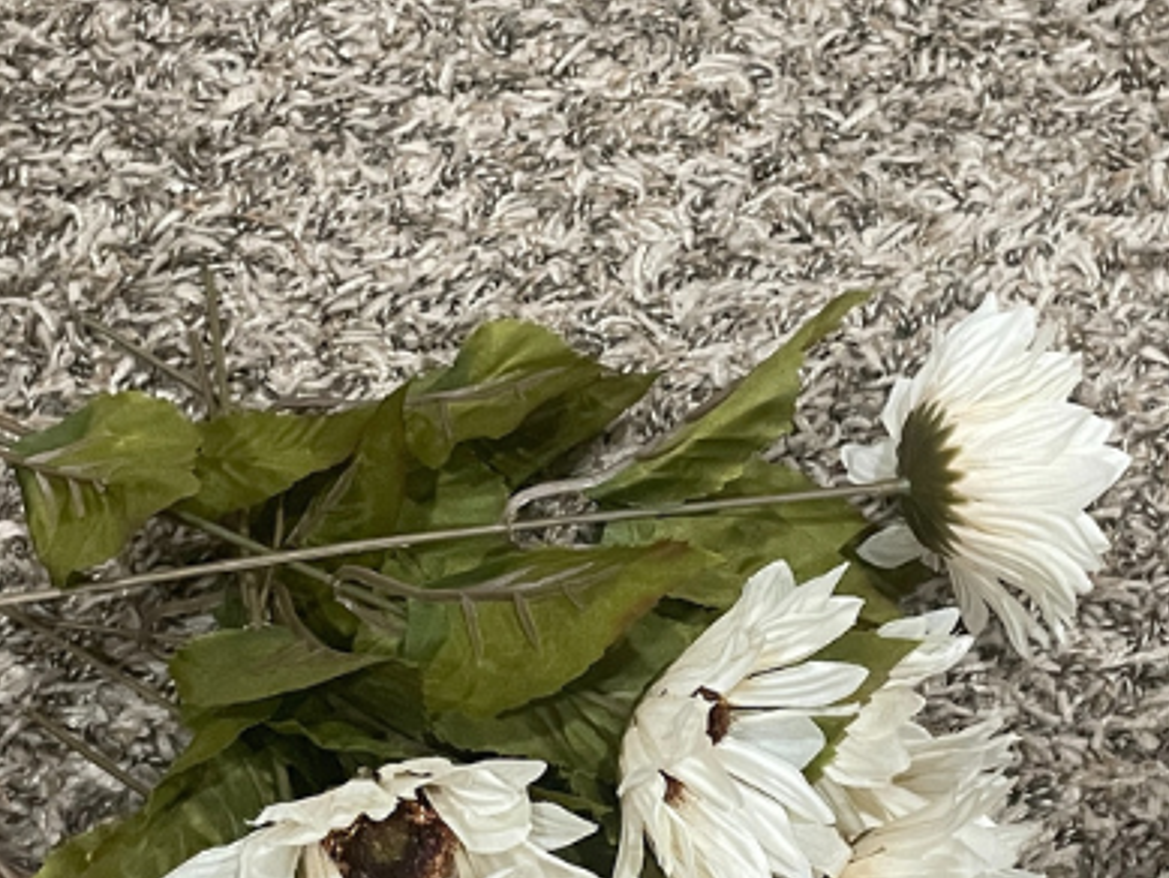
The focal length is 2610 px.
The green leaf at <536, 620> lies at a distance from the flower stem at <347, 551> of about 45 millimetres.
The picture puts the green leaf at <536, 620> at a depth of 545 millimetres.
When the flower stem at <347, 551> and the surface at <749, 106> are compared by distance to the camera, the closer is the flower stem at <347, 551>.
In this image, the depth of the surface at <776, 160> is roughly 699 millimetres.
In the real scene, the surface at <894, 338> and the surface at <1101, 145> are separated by 78 millimetres, point to point.
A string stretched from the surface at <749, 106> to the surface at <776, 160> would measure 16 millimetres.
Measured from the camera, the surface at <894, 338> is 695 millimetres away.
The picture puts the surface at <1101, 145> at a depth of 705 millimetres.
